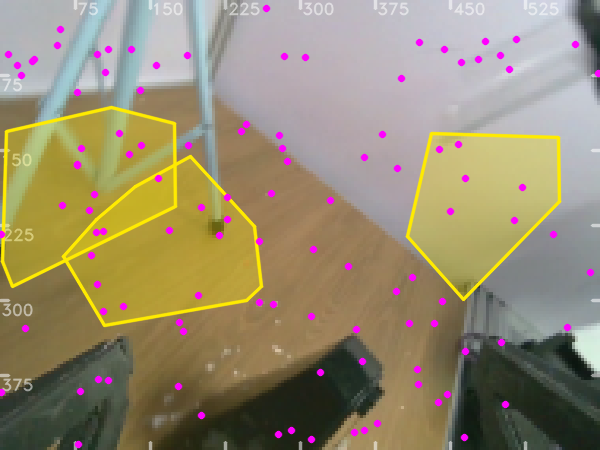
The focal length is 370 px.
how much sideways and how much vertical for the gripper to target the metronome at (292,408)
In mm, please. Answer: The in-plane displacement between the gripper axis and the metronome at (292,408) amounts to 4 millimeters left and 93 millimeters down.
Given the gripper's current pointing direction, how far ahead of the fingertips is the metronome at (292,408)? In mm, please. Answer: Along where the gripper points, the separation between its tips and the metronome at (292,408) is 59 millimeters.
